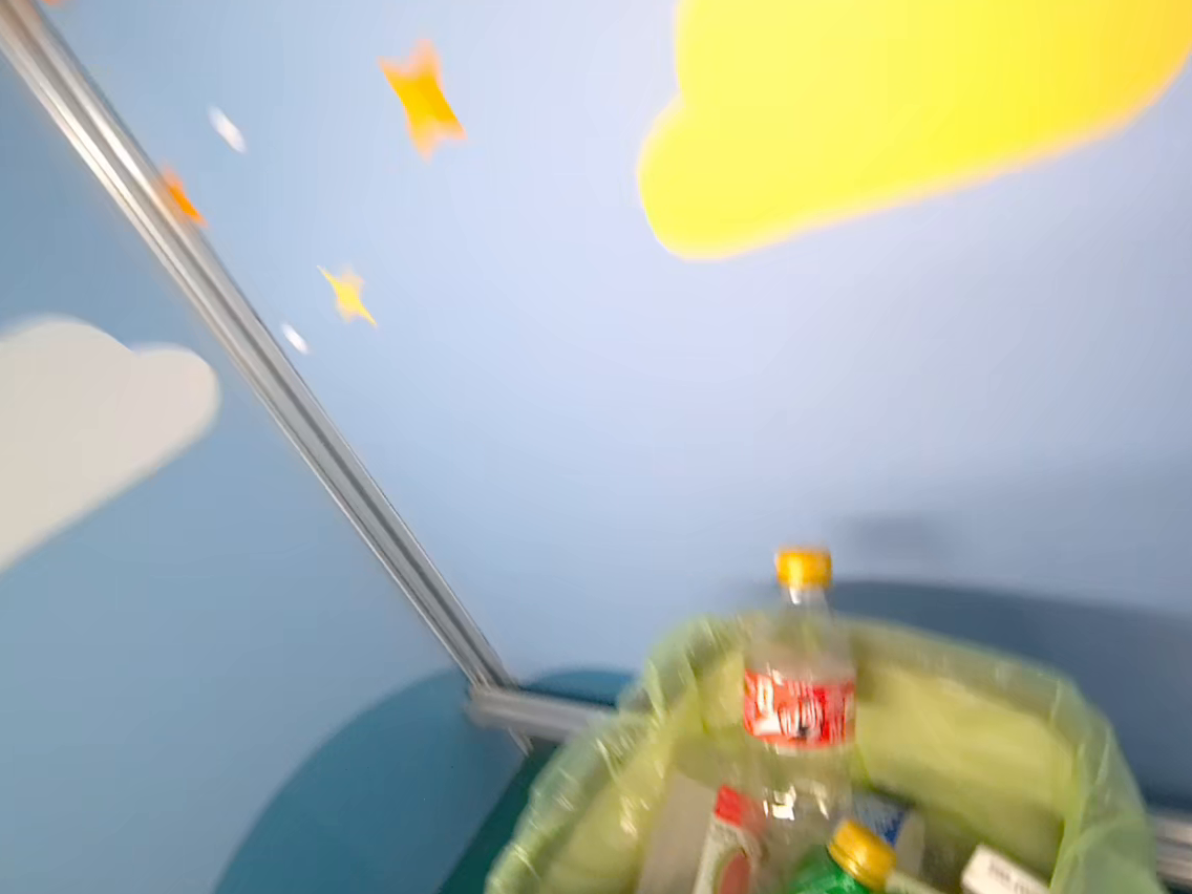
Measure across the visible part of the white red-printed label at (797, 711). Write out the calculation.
True span ≈ 6.2 cm
Edges: (744, 707), (854, 716)
Span in the image = √((854 − 744)² + (716 − 707)²) = 110 px
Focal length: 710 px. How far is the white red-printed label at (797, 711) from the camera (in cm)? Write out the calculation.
Distance = focal length × true span ÷ span in the image = 710 × 6.2 ÷ 110 = 40.0 cm
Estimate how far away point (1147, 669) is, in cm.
43.0
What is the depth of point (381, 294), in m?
0.55
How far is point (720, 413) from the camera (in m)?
0.46
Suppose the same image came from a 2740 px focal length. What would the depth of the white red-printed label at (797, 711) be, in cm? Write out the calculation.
Distance = focal length × true span ÷ span in the image = 2740 × 6.2 ÷ 110 = 154.4 cm
